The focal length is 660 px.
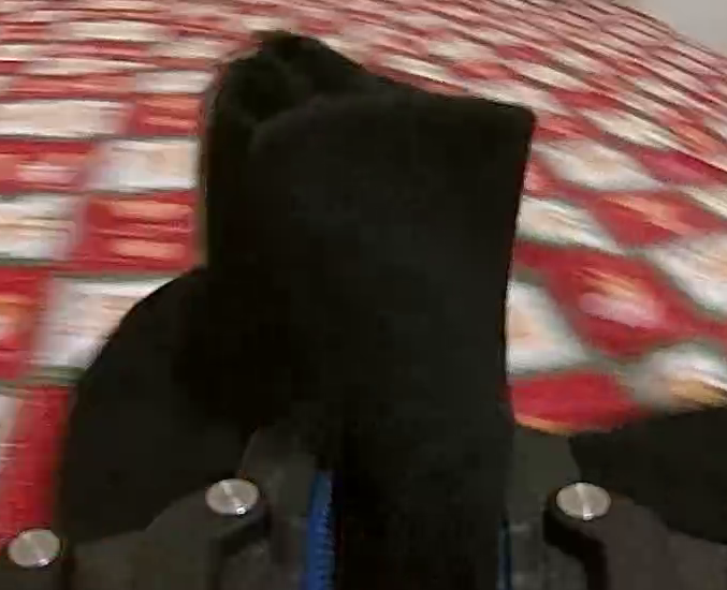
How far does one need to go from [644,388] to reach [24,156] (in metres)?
0.461

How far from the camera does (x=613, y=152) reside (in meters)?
0.567

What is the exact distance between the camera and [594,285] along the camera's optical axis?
378 mm

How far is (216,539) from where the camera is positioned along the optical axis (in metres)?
0.073

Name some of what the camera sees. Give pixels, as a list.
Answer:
- pants (363, 246)

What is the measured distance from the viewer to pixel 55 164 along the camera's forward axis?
0.452 metres

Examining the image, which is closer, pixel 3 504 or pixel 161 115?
pixel 3 504

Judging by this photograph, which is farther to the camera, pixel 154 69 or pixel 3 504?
pixel 154 69

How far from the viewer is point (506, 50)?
34.10 inches

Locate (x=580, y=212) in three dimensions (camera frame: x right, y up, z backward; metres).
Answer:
(0.159, 0.058, -0.462)

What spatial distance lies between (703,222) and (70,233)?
1.452 feet

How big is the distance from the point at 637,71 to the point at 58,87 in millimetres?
779

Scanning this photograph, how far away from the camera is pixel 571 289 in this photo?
37.6cm

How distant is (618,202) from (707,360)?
198 mm

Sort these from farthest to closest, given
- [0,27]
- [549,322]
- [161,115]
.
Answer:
[0,27] > [161,115] > [549,322]

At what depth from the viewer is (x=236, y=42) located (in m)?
0.782

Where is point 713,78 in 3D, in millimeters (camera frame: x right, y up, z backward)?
(573, 342, -926)

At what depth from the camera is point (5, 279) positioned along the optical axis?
33.7 cm
